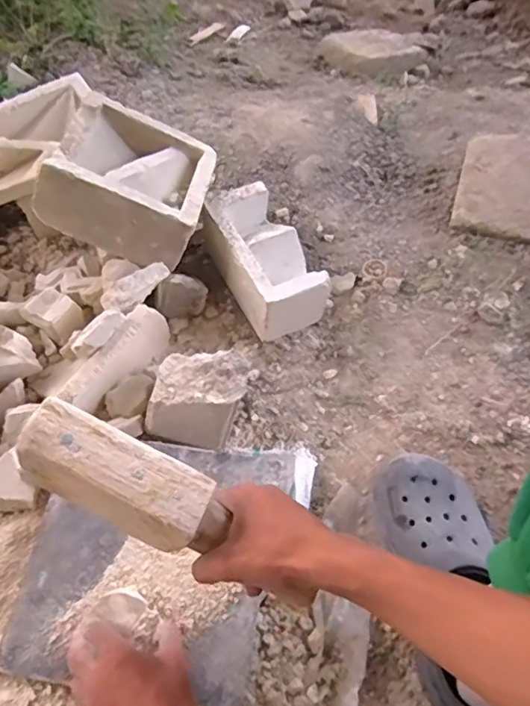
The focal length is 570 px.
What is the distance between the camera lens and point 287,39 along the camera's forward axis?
1.474 m

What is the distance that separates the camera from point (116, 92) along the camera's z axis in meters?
1.016

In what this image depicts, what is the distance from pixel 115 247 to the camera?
764mm

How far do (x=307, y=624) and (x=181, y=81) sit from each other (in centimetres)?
97.3

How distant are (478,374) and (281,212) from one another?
386mm

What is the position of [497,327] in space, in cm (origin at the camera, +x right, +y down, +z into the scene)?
(32.8, -3.5, 79.8)

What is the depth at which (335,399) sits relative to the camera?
2.491ft

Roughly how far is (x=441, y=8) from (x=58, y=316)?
1.373m

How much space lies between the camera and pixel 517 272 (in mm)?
831

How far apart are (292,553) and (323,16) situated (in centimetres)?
152.7

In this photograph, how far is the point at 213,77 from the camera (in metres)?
1.205

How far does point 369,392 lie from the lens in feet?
2.507

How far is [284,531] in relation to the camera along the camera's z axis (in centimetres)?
41.5

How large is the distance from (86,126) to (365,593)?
2.224 ft

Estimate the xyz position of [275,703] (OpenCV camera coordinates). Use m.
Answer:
(0.010, 0.343, 0.554)

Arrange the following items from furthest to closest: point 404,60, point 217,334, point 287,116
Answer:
1. point 404,60
2. point 287,116
3. point 217,334

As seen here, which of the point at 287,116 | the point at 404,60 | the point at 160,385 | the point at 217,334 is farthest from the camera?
the point at 404,60

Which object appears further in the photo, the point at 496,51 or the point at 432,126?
the point at 496,51

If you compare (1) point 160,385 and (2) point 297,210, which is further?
(2) point 297,210

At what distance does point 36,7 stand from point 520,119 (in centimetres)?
94.5

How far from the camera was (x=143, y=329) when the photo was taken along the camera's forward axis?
719 millimetres

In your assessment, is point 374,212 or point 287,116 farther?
point 287,116

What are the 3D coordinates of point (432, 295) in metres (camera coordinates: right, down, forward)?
(0.244, -0.084, 0.824)
